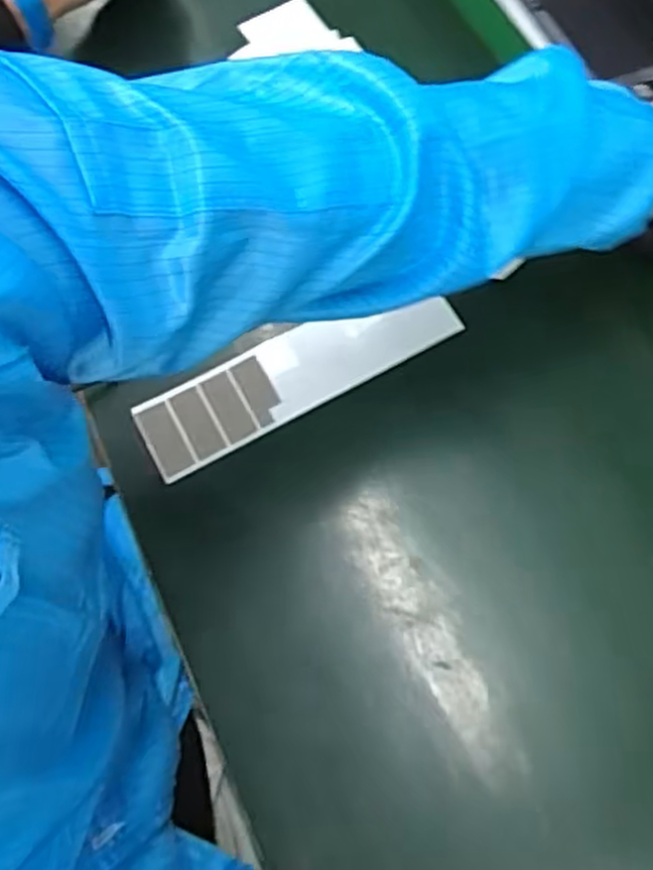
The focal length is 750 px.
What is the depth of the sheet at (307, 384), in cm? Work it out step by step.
Opposite edges: (147, 452), (441, 298)
Actual size ≈ 21.9 cm
Size in pixels = √((441 - 147)² + (452 - 298)²) = 332 px
Depth = focal length · actual size / size in pixels = 750 · 21.9 / 332 = 49.5 cm
